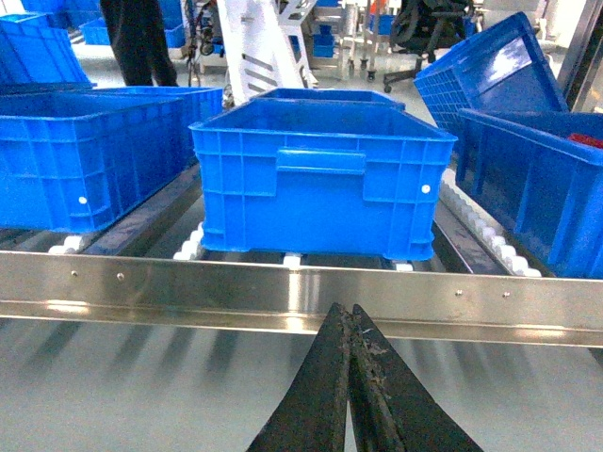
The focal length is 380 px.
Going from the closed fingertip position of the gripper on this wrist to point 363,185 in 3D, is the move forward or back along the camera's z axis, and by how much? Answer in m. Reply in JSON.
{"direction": "forward", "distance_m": 0.363}

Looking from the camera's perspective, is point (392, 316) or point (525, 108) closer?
point (392, 316)

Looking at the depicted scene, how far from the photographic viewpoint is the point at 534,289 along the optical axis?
455mm

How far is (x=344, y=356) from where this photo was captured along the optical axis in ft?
0.261

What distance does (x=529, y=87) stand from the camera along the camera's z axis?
2.856 ft

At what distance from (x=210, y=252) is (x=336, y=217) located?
0.197m

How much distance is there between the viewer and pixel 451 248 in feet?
1.698

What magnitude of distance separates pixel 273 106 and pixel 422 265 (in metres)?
0.494

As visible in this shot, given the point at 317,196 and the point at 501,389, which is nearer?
the point at 317,196

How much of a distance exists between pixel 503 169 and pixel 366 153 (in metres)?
0.351

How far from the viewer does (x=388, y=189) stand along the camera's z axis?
466mm

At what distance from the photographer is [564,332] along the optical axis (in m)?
0.480

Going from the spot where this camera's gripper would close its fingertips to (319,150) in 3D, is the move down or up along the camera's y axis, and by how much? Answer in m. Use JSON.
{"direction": "up", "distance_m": 0.120}

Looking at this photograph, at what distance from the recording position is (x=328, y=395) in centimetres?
6.7

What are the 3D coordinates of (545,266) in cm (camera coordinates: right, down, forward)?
(33.5, 4.8, 53.1)

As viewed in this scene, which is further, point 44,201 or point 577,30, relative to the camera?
point 577,30

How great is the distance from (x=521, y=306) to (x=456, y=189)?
513 millimetres

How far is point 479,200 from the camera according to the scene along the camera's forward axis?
77.8 cm

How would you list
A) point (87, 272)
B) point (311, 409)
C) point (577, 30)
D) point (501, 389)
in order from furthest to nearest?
point (577, 30), point (501, 389), point (87, 272), point (311, 409)

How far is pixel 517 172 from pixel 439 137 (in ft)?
0.720

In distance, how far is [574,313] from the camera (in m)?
0.469

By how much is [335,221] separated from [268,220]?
0.088 m

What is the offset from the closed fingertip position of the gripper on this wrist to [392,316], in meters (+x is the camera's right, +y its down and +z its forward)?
(0.095, 0.082, 0.372)

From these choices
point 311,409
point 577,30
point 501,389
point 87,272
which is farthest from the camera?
point 577,30

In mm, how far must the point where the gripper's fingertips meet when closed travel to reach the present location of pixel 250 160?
377

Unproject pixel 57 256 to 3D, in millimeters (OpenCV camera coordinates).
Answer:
(-305, 29, 455)

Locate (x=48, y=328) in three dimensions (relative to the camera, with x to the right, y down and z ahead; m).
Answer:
(-0.591, 0.216, 0.848)
